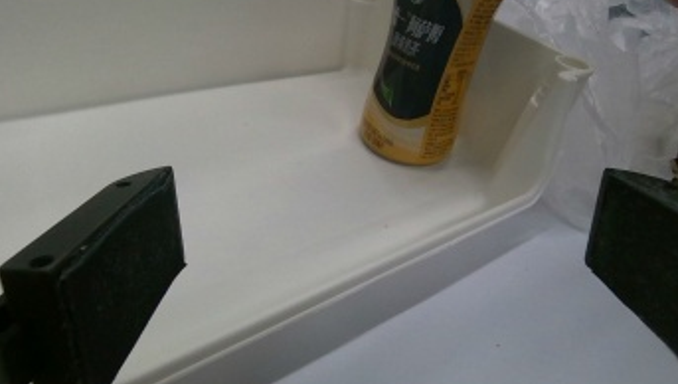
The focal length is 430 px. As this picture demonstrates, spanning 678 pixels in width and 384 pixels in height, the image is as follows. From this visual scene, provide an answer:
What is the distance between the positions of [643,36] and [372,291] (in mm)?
252

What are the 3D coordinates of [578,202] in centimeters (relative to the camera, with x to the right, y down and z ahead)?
(13.1, 0.6, 23.4)

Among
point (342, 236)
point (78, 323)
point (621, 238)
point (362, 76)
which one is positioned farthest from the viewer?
point (362, 76)

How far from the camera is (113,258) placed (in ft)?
0.23

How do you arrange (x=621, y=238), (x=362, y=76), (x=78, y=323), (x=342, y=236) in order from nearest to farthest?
(x=78, y=323) → (x=621, y=238) → (x=342, y=236) → (x=362, y=76)

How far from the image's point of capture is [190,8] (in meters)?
0.26

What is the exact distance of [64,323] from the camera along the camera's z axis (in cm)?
6.1

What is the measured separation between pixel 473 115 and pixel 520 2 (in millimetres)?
90

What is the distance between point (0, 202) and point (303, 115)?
0.17 meters

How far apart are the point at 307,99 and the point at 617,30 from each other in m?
0.21

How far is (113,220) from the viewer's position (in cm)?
7.3

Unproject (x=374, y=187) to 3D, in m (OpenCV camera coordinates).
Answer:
(0.020, -0.003, 0.240)

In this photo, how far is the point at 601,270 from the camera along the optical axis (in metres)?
0.09

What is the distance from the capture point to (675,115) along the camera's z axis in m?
0.22

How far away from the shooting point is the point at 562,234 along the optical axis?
23.3 centimetres

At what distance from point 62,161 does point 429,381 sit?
8.03 inches

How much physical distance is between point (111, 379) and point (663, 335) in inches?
3.79

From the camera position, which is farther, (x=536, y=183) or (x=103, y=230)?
(x=536, y=183)

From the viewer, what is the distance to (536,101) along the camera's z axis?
0.22 metres

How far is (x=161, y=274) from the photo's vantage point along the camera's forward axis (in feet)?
0.30

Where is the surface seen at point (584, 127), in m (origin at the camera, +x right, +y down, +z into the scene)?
(0.125, -0.033, 0.216)

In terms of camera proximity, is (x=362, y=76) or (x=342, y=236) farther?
(x=362, y=76)

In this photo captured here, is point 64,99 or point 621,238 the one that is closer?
point 621,238
